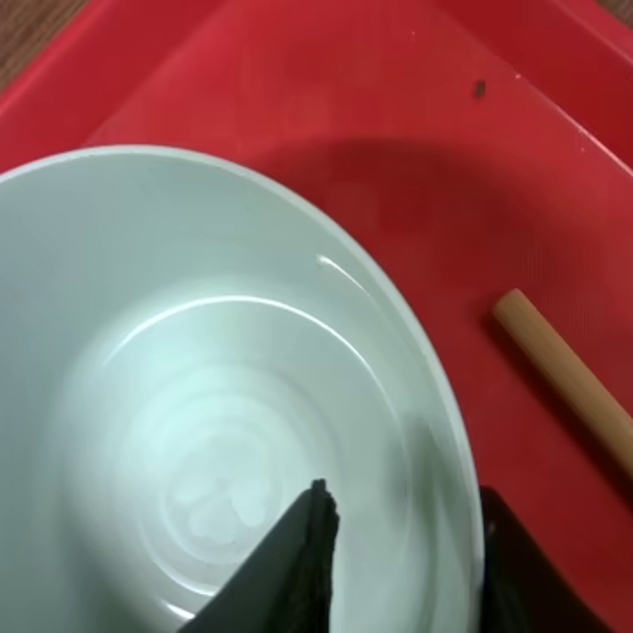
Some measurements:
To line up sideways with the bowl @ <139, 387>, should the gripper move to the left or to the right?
Left.
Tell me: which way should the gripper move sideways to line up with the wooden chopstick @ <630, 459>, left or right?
Right.
